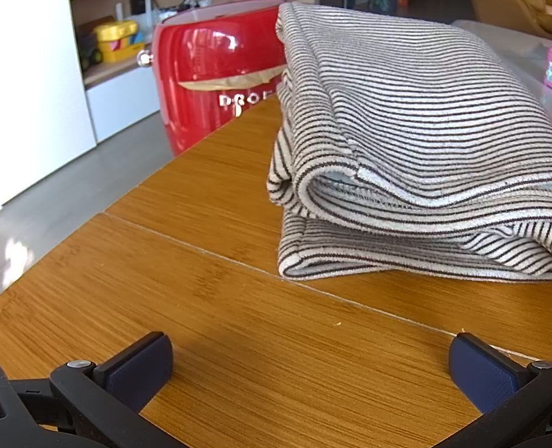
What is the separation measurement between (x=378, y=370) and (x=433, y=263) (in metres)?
0.05

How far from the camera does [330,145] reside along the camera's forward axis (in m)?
0.15

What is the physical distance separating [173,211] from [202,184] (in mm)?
30

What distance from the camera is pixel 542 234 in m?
0.16

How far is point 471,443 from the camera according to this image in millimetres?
63

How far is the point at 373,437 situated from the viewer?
0.13 metres

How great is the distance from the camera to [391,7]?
3593 millimetres

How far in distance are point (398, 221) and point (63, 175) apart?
1432 mm

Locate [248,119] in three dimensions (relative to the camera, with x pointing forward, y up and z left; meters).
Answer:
(0.328, 0.080, 0.022)

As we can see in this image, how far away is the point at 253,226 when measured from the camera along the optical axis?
8.67 inches

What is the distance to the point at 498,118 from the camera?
0.19 m

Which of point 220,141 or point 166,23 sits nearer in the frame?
point 220,141

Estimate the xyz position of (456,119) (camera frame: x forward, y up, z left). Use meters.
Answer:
(0.193, 0.051, -0.086)

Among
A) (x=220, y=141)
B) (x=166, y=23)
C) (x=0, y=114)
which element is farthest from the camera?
(x=0, y=114)

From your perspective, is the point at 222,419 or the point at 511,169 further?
the point at 511,169

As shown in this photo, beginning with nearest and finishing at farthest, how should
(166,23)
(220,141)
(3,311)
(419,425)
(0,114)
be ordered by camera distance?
(419,425), (3,311), (220,141), (166,23), (0,114)

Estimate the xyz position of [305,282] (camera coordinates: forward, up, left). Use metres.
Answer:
(0.187, -0.026, -0.013)

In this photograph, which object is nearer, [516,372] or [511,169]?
[516,372]

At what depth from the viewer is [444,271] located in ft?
0.56

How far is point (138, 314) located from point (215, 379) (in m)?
0.05

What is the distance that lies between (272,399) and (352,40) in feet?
0.62

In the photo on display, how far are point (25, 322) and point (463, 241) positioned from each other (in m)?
0.20

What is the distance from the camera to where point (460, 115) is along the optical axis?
0.19 m
